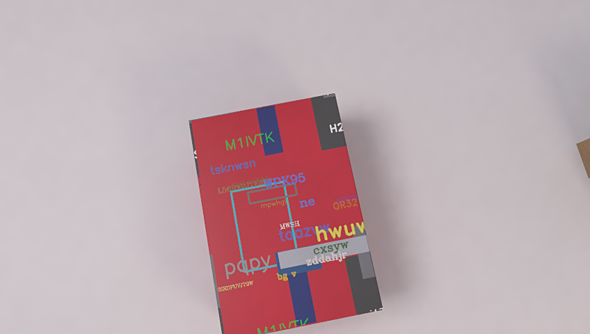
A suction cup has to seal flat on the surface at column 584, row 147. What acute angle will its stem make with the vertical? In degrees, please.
90
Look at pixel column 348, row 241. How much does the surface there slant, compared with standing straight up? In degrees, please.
90
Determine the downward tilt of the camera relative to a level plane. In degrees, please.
79
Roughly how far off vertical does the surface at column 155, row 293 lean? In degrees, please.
90
